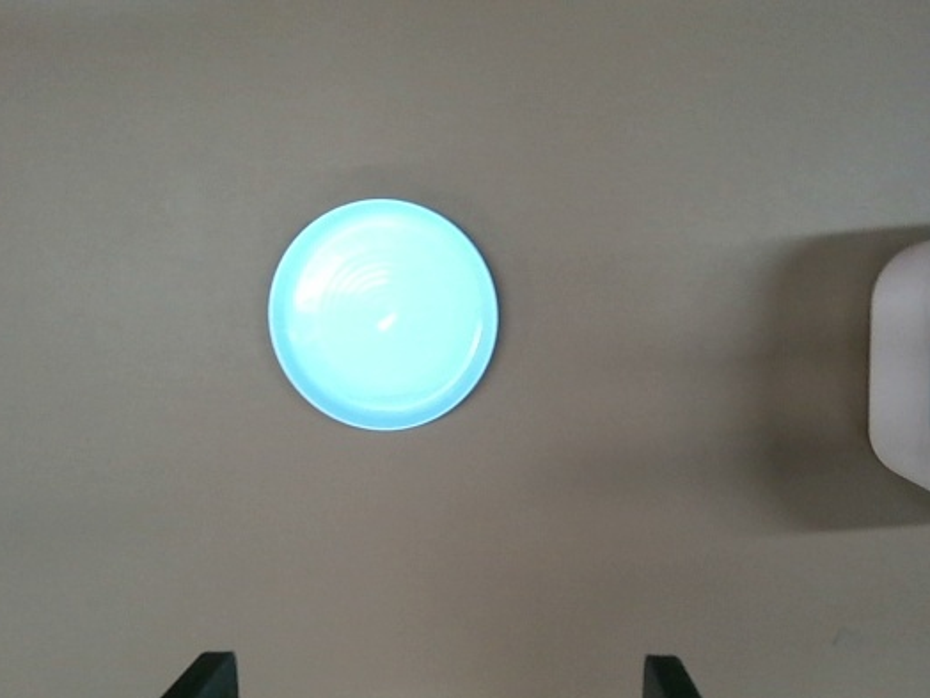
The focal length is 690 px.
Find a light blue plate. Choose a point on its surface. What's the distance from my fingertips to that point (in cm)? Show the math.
Where the fingertips would meet: pixel (440, 694), depth ~ 16.4 cm
Light blue plate: pixel (380, 301), depth ~ 56.6 cm
Forward = object depth - fingertip depth = 56.6 - 16.4 = 40.2 cm
Right of the fingertips ~ -7.4 cm
Down from the fingertips ~ -17.2 cm
Total distance = sqrt(forward**2 + right**2 + down**2) = sqrt(40.2**2 + (-7.4)**2 + (-17.2)**2) = 44.3 cm
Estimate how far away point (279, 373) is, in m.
0.585
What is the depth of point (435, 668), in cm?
63.4
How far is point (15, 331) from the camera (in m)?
0.577
